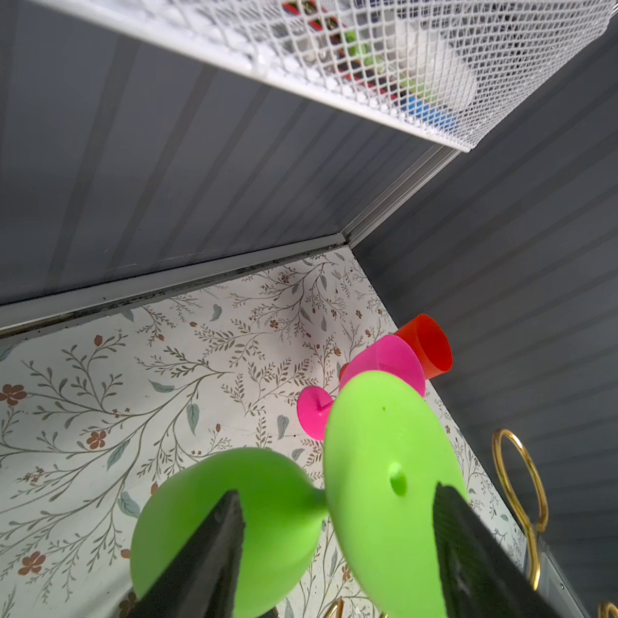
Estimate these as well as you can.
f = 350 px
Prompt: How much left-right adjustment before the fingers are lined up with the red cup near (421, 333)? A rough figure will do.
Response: right by 13 centimeters

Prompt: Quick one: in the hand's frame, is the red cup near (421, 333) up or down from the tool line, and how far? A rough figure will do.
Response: down by 17 centimeters

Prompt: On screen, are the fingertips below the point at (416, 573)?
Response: no

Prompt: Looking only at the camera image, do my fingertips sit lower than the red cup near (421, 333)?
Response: yes

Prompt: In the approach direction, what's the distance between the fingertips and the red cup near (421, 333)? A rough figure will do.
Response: 38 centimeters

